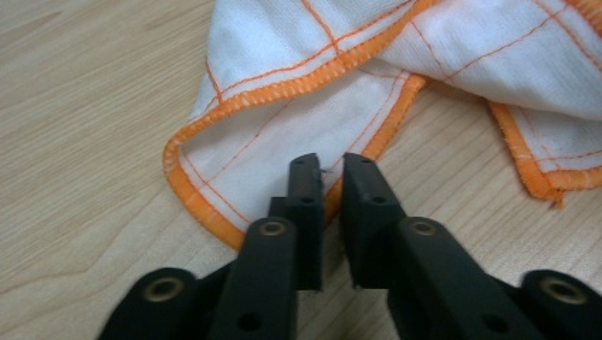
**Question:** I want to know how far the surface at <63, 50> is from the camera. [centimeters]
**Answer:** 16.9 cm

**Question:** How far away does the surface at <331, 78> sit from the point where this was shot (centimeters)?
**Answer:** 11.0 cm

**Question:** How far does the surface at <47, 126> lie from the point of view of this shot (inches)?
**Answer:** 5.7 in

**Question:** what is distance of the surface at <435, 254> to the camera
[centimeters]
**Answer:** 6.1 cm

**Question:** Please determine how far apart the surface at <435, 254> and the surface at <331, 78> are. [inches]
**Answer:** 2.8 in

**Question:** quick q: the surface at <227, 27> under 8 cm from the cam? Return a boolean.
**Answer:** False

